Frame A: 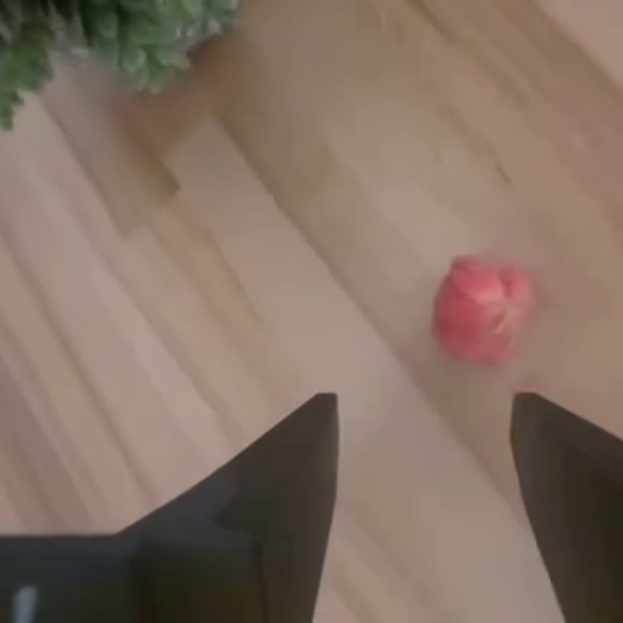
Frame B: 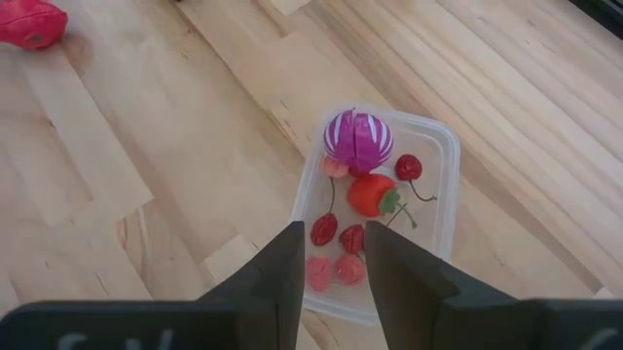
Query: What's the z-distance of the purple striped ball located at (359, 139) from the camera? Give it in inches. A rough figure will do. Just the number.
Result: 9
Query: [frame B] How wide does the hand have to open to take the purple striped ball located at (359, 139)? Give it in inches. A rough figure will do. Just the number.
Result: 2
